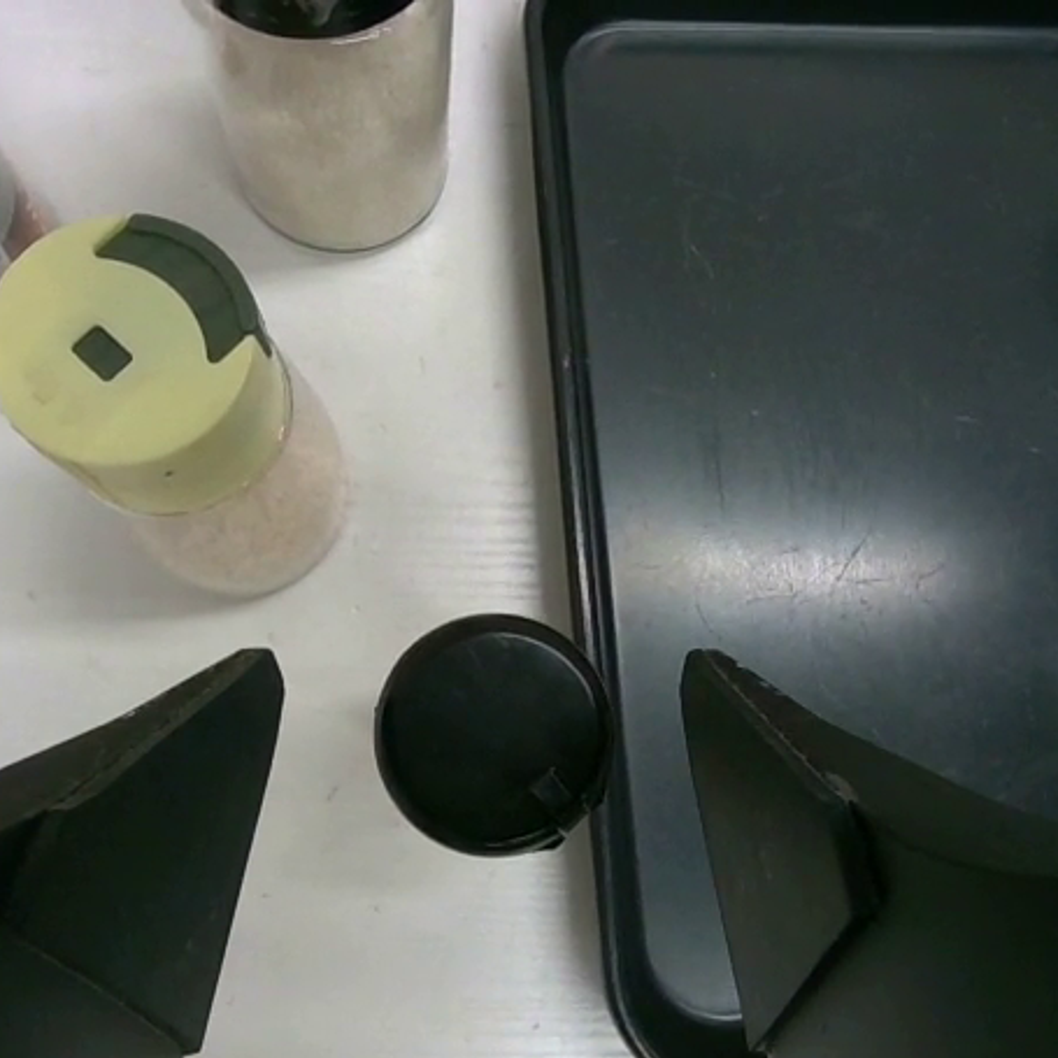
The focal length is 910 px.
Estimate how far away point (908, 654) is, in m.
0.272
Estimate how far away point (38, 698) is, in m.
0.246
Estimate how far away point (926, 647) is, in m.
0.273
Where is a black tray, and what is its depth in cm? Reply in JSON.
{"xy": [908, 284], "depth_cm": 29.2}
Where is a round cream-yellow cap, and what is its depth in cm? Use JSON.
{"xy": [129, 354], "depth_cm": 15.5}
